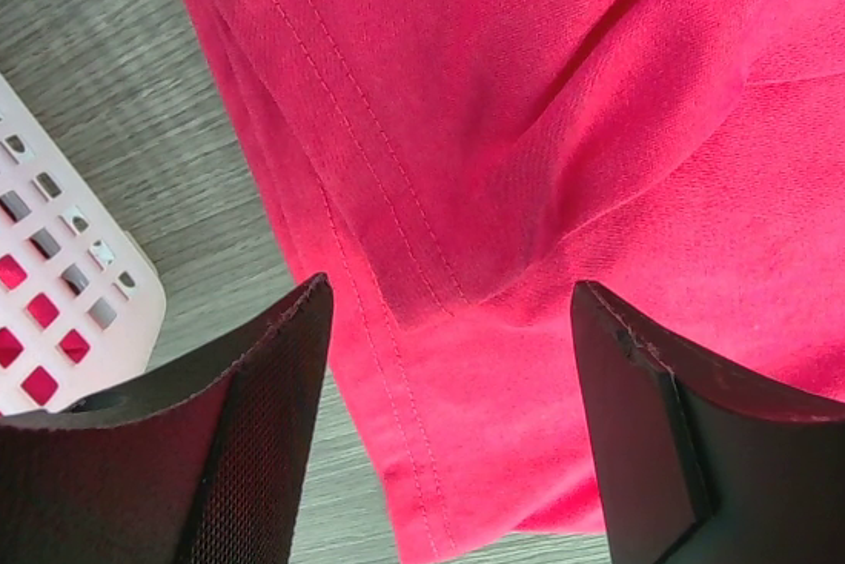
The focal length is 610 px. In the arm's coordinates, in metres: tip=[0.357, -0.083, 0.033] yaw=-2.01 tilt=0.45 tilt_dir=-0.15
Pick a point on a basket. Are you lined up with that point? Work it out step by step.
Basket: at (71, 297)
Where the gripper would land: (457, 284)
Gap right in the image: about -0.086 m
Gap up in the image: about 0.005 m, after correcting for the viewing angle (in raw pixels, the point is below the landing spot)
Image right, in the arm's axes = (cos(yaw), sin(yaw)) = (cos(-2.01), sin(-2.01)) = (-0.425, -0.905)
Image up, in the arm's axes = (-sin(yaw), cos(yaw)) = (0.905, -0.425)
Move = gap right * image right + gap up * image up = -0.086 * (-0.425, -0.905) + 0.005 * (0.905, -0.425) = (0.041, 0.076) m
New position = tip + move = (0.357, -0.083) + (0.041, 0.076) = (0.398, -0.007) m
Length of the move = sqrt(0.041^2 + 0.076^2) = 0.086 m
Lined up (within 0.02 m)? 0.086 >= 0.02, so no
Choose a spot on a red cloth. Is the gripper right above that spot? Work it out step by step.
Red cloth: at (655, 69)
Where the gripper would land: (457, 284)
Gap right in the image: about 0.040 m
Gap up in the image: about 0.056 m
Image right, in the arm's axes = (cos(yaw), sin(yaw)) = (cos(-2.01), sin(-2.01)) = (-0.425, -0.905)
Image up, in the arm's axes = (-sin(yaw), cos(yaw)) = (0.905, -0.425)
Move = gap right * image right + gap up * image up = 0.040 * (-0.425, -0.905) + 0.056 * (0.905, -0.425) = (0.034, -0.060) m
New position = tip + move = (0.357, -0.083) + (0.034, -0.060) = (0.391, -0.143) m
Length of the move = sqrt(0.034^2 + (-0.060)^2) = 0.069 m
Lined up (within 0.02 m)? 0.069 >= 0.02, so no
